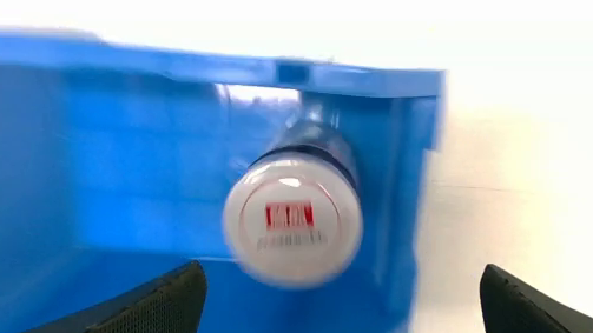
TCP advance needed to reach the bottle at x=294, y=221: 6.1 centimeters.
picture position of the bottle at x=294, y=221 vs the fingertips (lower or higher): Higher.
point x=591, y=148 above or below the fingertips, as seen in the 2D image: Above.
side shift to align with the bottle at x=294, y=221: Left 2.7 centimeters.
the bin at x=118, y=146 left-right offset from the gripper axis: Left 16.0 centimeters.
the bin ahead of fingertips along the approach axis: 15.5 centimeters.
